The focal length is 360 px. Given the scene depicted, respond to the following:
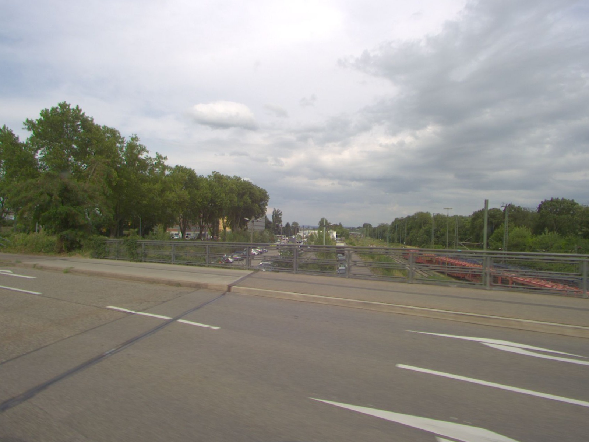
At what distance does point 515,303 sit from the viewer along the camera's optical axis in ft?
27.0

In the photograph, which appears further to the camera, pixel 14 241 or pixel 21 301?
pixel 14 241

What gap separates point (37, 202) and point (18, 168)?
39.0 metres

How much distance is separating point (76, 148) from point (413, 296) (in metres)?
61.0

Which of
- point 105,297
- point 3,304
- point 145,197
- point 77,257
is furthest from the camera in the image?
point 145,197

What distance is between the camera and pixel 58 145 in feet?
173

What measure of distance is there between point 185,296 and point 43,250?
20365 mm

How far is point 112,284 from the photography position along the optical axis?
11199 mm

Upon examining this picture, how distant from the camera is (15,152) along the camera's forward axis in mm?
50685

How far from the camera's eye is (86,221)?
21.9 meters

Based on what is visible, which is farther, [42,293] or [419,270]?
[419,270]

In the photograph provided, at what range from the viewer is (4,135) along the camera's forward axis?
171ft

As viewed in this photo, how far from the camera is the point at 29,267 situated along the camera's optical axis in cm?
1581

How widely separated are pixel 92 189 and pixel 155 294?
1972cm

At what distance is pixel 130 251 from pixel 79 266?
2907 mm

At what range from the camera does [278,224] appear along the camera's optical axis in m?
76.0

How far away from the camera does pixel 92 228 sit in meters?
22.8

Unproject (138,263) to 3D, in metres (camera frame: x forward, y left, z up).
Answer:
(16.64, 7.25, -1.91)

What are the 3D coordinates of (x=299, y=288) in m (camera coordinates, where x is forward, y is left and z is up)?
(9.94, -0.15, -1.80)

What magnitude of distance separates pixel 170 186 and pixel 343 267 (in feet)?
235

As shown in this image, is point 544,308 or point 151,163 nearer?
point 544,308

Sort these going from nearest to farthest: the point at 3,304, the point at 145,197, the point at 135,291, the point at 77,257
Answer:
the point at 3,304 → the point at 135,291 → the point at 77,257 → the point at 145,197

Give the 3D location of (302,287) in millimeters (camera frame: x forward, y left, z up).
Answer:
(10098, -214, -1795)
